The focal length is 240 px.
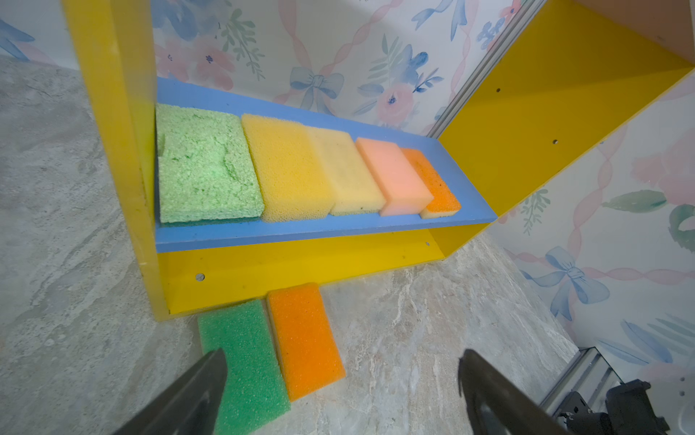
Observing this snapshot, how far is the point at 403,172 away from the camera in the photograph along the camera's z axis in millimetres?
310

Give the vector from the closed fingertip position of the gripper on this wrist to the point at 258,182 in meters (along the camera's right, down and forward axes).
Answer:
(-0.071, -0.084, 0.116)

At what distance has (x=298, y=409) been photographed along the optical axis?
271 mm

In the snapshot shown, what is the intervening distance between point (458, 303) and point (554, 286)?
1.265 ft

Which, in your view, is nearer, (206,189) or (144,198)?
(144,198)

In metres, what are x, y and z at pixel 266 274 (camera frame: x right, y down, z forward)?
(-0.102, 0.065, 0.330)

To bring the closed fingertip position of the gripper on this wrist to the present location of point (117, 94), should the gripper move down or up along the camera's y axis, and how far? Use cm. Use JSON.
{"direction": "up", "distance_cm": 9.9}

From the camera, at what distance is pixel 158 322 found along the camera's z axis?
260 millimetres

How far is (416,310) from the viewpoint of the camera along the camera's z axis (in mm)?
420

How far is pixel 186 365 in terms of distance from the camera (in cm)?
25.1

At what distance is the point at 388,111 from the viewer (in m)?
0.767

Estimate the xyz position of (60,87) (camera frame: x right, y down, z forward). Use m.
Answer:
(-0.431, -0.196, 0.372)

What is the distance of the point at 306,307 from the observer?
0.320 m

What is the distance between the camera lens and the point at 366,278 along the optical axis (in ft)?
1.354

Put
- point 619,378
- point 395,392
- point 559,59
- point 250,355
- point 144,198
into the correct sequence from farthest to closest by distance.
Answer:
point 619,378
point 559,59
point 395,392
point 250,355
point 144,198

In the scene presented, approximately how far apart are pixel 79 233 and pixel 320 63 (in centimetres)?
53.7

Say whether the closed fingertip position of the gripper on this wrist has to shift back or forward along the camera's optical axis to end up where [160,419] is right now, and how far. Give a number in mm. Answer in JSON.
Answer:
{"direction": "back", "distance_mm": 33}

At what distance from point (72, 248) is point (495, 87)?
2.088 ft

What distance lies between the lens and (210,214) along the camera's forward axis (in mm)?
184

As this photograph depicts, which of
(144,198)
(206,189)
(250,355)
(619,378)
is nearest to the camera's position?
(144,198)

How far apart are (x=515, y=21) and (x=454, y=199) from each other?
67.3 centimetres

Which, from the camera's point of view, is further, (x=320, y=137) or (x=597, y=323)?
(x=597, y=323)

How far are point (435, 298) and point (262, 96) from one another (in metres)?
0.570

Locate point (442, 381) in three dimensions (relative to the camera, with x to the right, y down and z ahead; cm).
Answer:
(15.2, 22.1, 36.4)

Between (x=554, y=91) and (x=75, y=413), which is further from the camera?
(x=554, y=91)

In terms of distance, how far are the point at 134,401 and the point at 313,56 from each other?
0.628 meters

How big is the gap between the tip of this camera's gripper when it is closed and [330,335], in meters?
0.235
